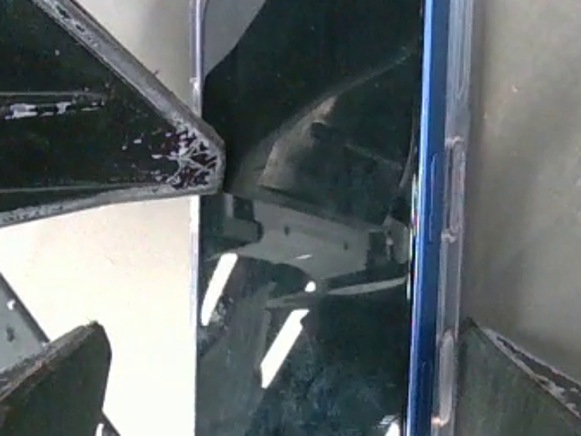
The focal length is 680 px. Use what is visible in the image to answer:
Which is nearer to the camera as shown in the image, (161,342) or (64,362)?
(64,362)

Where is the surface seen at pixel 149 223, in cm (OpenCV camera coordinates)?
(-4.3, 0.2, 20.6)

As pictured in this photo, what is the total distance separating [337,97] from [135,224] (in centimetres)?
8.9

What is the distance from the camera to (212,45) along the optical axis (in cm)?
17.2

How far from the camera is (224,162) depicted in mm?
166

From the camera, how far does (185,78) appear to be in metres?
0.193

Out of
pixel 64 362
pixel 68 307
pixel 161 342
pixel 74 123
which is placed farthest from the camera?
pixel 68 307

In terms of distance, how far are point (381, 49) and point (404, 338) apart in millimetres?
60

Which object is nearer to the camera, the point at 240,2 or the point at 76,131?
the point at 76,131

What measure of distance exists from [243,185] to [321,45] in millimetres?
39

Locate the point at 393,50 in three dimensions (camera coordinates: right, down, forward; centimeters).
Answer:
(2.1, -3.4, 13.8)

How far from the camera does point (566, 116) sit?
0.439 ft

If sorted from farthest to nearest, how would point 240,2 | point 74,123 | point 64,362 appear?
point 240,2
point 74,123
point 64,362

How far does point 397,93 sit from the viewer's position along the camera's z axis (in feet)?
0.454

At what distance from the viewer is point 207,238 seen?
17.9cm

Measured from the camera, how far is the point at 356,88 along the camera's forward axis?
14.5 cm

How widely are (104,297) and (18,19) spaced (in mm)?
113

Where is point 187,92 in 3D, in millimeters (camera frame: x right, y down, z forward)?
(-29, -35, 193)

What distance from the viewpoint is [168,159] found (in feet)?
0.515

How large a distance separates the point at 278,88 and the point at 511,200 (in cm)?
5.8

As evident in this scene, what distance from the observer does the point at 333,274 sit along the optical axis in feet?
0.500

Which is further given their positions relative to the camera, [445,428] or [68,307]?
[68,307]
